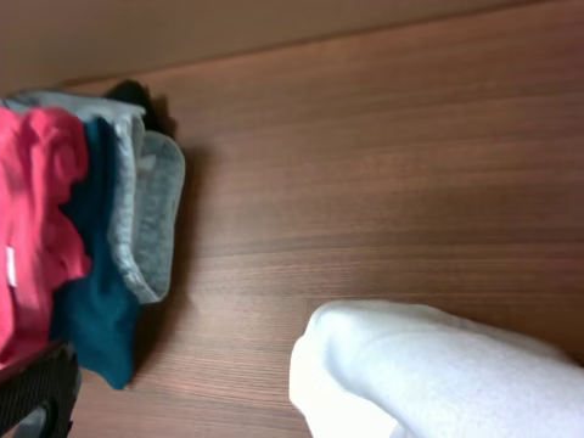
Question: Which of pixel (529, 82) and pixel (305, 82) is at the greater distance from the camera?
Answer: pixel (305, 82)

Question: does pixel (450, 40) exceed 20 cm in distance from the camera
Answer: yes

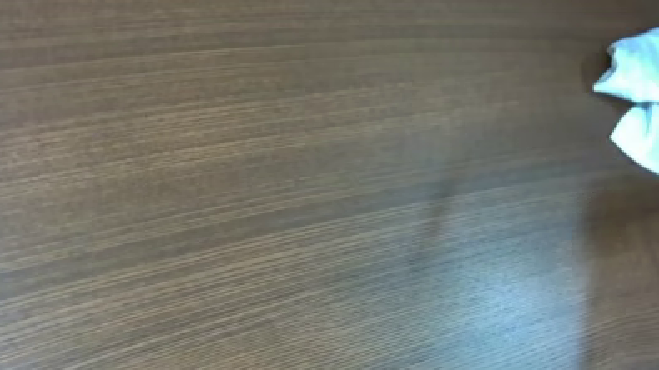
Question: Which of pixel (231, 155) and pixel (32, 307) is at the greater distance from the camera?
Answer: pixel (231, 155)

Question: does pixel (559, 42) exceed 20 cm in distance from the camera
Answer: yes

